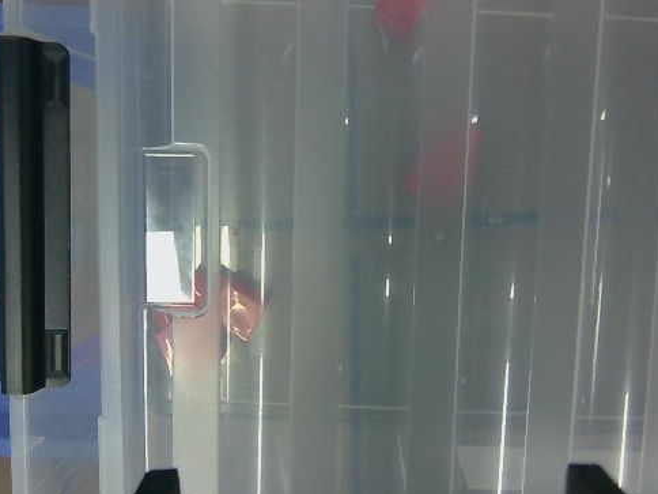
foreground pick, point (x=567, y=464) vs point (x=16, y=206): point (x=16, y=206)
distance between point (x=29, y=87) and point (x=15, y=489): 20.4 cm
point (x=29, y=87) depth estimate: 30.1 cm
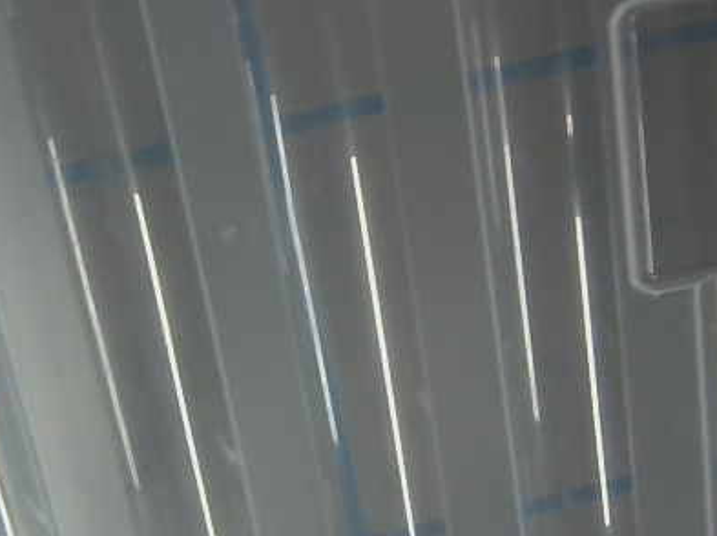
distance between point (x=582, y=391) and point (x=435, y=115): 17.3 cm
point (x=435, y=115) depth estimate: 42.9 cm
